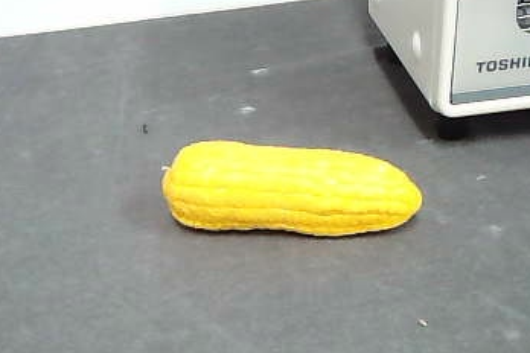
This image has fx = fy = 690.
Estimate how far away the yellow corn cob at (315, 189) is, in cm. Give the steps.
Actual span ≈ 13.5 cm
Opposite edges: (163, 183), (420, 194)
Span in the image = √((420 - 163)² + (194 - 183)²) = 257 px
Distance = focal length · actual span / span in the image = 690 · 13.5 / 257 = 36.2 cm
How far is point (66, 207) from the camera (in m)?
0.421
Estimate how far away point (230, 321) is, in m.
0.320
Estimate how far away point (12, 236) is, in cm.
40.0
